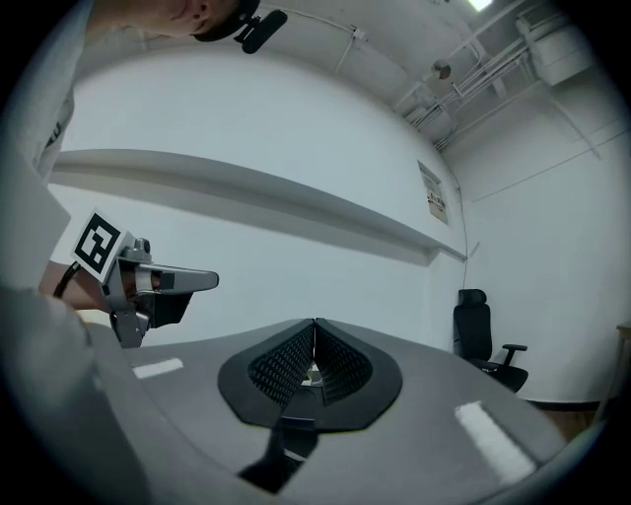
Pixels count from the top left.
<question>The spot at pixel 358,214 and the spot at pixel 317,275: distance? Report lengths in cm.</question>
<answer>36 cm</answer>
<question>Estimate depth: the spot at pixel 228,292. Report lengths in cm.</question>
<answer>51 cm</answer>
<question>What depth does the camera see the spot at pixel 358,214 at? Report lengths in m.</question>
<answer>0.71 m</answer>
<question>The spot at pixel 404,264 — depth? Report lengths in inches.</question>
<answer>36 in</answer>
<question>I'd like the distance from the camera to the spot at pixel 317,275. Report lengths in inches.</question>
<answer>26 in</answer>
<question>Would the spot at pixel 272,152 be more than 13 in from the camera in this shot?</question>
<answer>yes</answer>
